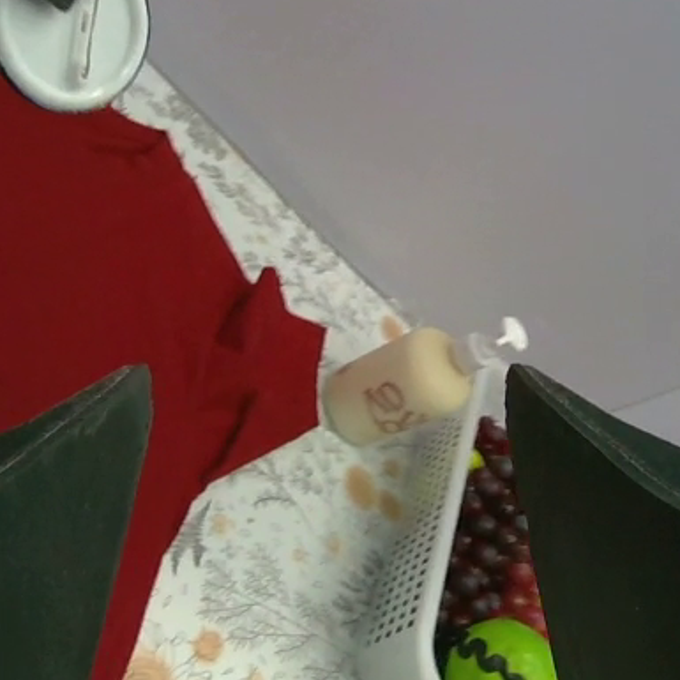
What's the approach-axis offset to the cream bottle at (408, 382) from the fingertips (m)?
about 0.234 m
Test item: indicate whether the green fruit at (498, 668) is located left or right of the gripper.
right
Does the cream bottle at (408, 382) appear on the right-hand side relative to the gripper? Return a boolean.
true
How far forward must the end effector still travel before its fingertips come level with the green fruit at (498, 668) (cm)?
about 2.4 cm
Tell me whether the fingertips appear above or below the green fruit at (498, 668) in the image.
above
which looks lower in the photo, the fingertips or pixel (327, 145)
the fingertips
